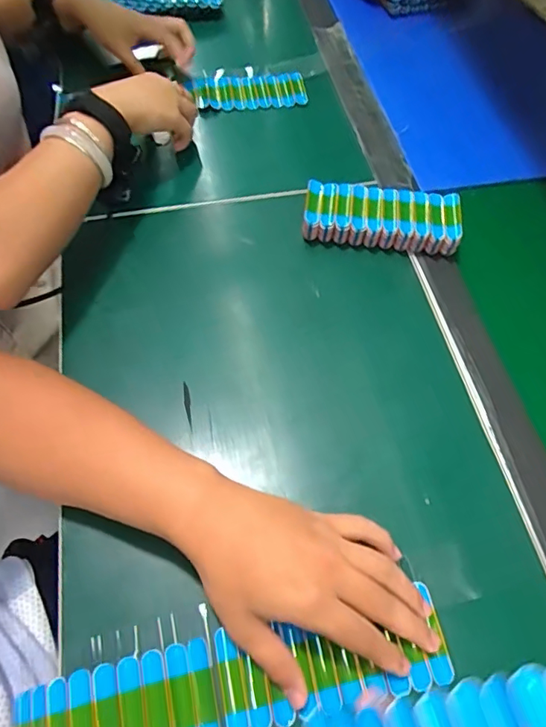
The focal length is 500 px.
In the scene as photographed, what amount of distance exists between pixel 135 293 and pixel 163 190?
0.440 feet

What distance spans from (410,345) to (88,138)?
337mm

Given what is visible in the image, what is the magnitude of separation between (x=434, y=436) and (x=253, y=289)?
0.21 meters

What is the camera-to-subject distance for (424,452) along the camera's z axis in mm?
411

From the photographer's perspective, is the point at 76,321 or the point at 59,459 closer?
the point at 59,459

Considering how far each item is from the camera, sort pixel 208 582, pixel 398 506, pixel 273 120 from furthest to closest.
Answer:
pixel 273 120 → pixel 398 506 → pixel 208 582

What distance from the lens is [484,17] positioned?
689 mm

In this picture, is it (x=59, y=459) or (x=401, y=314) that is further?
(x=401, y=314)

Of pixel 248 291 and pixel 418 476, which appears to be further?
pixel 248 291

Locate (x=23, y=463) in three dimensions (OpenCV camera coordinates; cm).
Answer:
(-17.6, 7.1, 35.3)

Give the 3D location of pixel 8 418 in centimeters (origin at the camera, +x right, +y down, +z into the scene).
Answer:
(-18.7, 3.9, 35.5)

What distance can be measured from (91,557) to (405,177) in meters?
0.50

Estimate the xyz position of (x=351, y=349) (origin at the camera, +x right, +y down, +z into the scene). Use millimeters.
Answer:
(70, -12, 450)

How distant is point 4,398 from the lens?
0.36m

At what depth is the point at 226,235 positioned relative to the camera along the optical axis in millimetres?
517

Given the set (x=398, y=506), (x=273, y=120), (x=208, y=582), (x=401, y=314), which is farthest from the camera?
(x=273, y=120)

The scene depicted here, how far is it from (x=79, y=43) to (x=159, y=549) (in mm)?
657

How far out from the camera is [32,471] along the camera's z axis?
352mm

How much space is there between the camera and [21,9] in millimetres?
642

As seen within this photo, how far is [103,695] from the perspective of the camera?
1.063 feet

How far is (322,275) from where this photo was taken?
19.67 inches

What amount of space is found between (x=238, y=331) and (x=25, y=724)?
1.086 ft

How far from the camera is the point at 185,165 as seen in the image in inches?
22.93
